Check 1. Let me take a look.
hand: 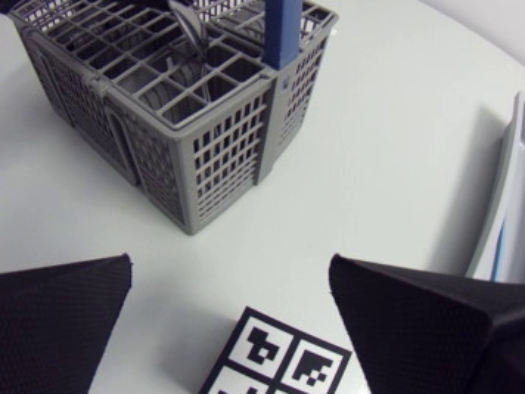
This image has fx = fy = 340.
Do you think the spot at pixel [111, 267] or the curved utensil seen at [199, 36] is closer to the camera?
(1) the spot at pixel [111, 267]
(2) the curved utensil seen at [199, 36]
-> (1) the spot at pixel [111, 267]
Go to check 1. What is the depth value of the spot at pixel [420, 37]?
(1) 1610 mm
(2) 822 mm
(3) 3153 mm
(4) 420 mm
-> (4) 420 mm
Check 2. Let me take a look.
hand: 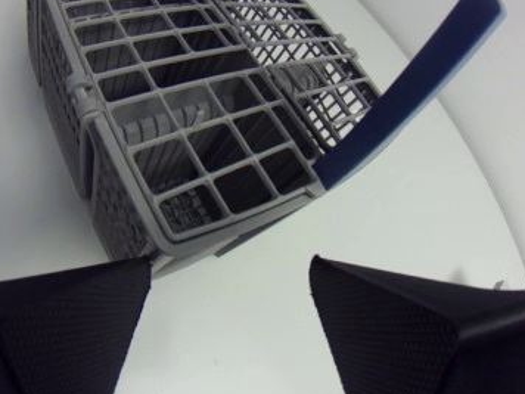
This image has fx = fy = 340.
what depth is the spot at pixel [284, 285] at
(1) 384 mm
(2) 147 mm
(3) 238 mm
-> (3) 238 mm
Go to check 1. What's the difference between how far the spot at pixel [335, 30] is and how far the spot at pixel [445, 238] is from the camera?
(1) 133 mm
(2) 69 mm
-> (1) 133 mm
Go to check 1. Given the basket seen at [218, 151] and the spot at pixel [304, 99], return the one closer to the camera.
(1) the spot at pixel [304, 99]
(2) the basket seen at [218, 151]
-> (2) the basket seen at [218, 151]
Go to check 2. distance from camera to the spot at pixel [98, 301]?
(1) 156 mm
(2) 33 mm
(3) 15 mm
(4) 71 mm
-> (4) 71 mm
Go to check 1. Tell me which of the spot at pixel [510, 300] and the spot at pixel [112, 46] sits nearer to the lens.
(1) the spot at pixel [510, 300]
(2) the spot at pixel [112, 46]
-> (1) the spot at pixel [510, 300]
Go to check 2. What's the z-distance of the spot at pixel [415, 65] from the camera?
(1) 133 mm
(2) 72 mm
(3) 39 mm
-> (2) 72 mm
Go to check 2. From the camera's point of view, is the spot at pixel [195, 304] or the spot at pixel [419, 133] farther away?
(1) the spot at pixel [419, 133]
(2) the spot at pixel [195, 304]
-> (1) the spot at pixel [419, 133]
